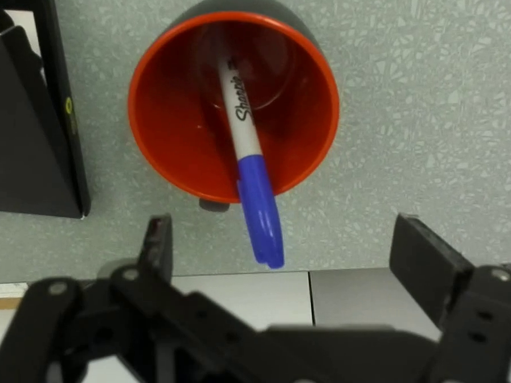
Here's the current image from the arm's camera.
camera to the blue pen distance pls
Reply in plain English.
Its depth is about 17.9 cm.
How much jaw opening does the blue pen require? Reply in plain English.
Something like 1.3 cm.
